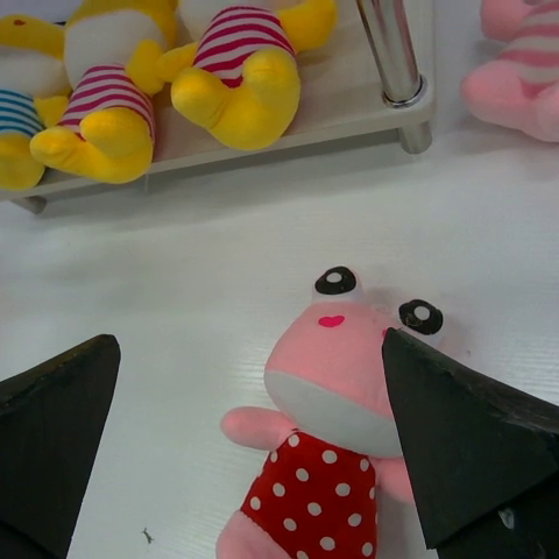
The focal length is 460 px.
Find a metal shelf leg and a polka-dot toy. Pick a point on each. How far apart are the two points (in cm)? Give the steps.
Metal shelf leg: pixel (383, 16), depth ~ 25.5 cm
Polka-dot toy: pixel (311, 500), depth ~ 26.2 cm
Gap in the image plane ~ 27.7 cm
Depth gap = 26.2 - 25.5 = 0.7 cm
Straight-line distance = sqrt(gap in the image plane**2 + depth gap**2) = sqrt(27.7**2 + 0.7**2) = 27.7 cm
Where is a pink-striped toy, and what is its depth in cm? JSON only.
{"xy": [554, 84], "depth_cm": 27.8}
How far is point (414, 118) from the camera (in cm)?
32.1
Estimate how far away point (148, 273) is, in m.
0.461
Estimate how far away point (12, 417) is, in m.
0.086
